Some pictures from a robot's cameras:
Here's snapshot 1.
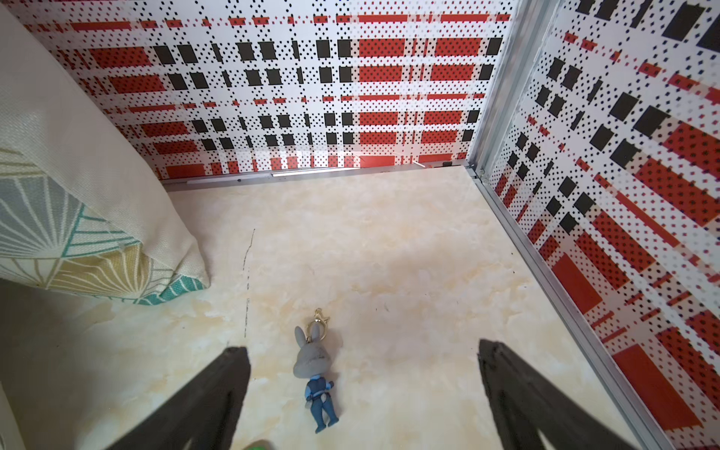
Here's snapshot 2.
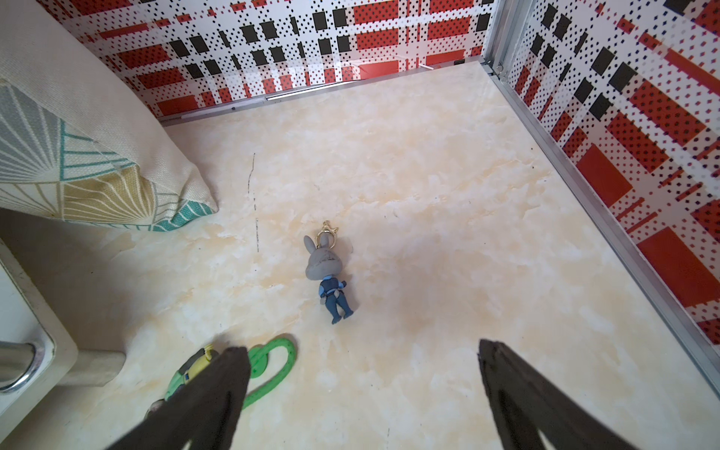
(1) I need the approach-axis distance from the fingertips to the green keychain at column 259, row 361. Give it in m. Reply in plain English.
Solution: Measured along the approach axis, the fingertips are short of the green keychain at column 259, row 361 by 0.082 metres.
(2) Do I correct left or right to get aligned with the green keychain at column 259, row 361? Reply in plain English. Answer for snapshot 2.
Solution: The green keychain at column 259, row 361 lies to the gripper's left.
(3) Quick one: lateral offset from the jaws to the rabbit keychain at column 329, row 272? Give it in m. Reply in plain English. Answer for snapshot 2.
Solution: The side-to-side move that centers the gripper on the rabbit keychain at column 329, row 272 is 0.033 metres left.
